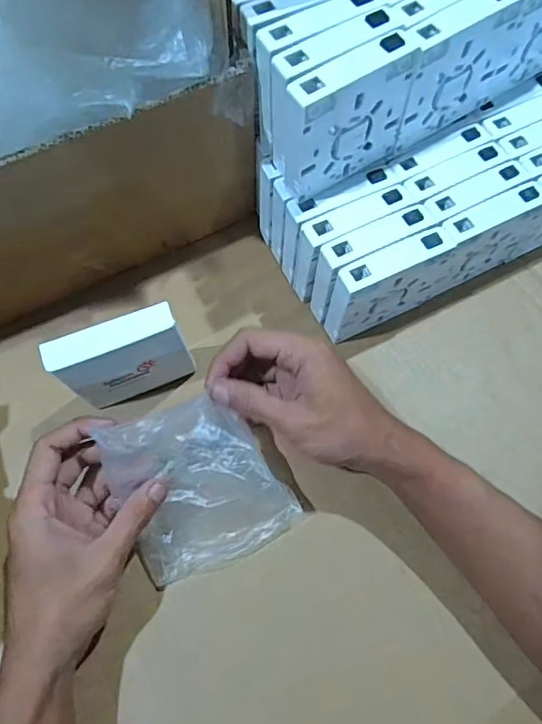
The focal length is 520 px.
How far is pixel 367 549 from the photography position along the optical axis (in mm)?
368

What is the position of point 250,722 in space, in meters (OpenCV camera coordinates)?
(-0.013, 0.230, 0.330)

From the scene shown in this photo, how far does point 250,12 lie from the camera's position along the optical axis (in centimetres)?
32.1

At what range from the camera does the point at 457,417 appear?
41.5 cm

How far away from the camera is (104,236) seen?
1.309 feet

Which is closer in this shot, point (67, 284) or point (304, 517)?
point (304, 517)

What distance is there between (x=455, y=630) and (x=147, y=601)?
8.24 inches

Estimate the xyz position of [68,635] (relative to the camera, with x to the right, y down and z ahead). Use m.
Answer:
(-0.114, 0.153, 0.291)

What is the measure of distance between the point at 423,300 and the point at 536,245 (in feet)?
0.376

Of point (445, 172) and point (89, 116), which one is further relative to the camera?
point (445, 172)

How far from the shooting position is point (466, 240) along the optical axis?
0.381m

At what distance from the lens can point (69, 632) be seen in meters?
0.292

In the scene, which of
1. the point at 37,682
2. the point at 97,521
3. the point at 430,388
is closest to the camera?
the point at 37,682

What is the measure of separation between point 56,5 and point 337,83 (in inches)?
8.21

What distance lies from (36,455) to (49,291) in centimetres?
15.4

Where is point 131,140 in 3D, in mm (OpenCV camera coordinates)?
(-90, -142, 332)

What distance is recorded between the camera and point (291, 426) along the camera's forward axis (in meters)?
0.326

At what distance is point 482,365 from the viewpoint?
0.424 meters

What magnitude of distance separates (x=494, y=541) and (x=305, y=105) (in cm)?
28.1

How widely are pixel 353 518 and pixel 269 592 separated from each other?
0.078 meters

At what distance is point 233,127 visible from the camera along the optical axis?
0.366m

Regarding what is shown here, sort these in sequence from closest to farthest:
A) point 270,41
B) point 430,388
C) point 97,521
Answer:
point 270,41
point 97,521
point 430,388

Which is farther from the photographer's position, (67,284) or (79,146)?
(67,284)
